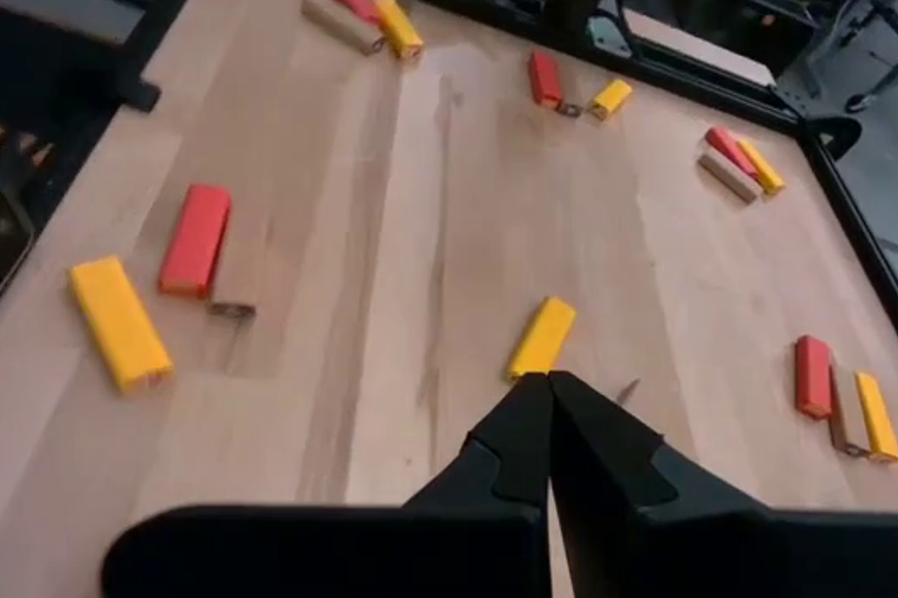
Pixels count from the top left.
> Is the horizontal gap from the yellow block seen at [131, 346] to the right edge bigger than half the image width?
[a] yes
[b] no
a
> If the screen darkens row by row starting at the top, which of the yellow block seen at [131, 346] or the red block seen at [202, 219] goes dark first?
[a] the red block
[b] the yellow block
a
